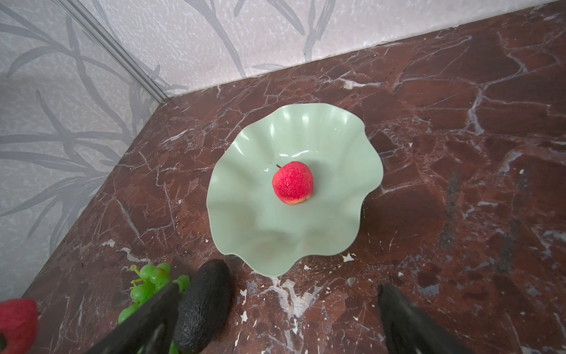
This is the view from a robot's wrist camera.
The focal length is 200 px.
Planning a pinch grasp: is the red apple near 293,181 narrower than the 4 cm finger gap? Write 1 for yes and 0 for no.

0

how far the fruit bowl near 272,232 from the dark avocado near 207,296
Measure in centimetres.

10.4 cm

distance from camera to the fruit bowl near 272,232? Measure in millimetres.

276 mm

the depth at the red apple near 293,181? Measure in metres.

0.250 m

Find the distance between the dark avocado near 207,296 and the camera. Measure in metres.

0.225 m

